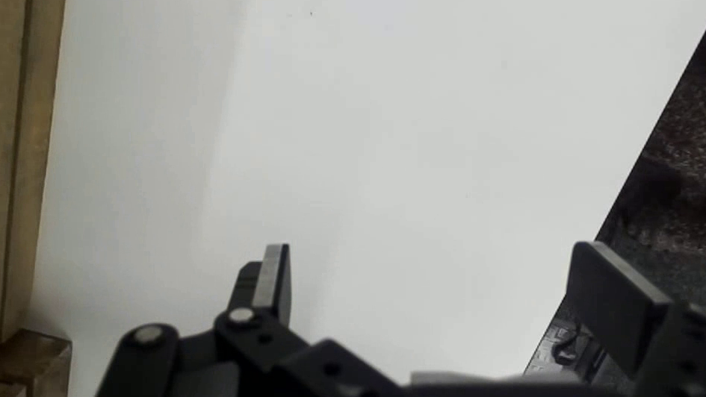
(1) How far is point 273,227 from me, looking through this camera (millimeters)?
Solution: The z-distance from the camera to point 273,227 is 365mm.
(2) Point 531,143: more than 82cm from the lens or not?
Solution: no
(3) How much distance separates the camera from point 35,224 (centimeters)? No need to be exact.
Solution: The z-distance from the camera to point 35,224 is 36cm.
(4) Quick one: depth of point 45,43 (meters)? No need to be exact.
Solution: The distance from the camera to point 45,43 is 0.31m.
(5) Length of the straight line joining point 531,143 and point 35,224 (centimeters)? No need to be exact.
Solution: The actual distance between point 531,143 and point 35,224 is close to 35cm.
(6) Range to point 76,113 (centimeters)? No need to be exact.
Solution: Point 76,113 sits 34cm from the camera.
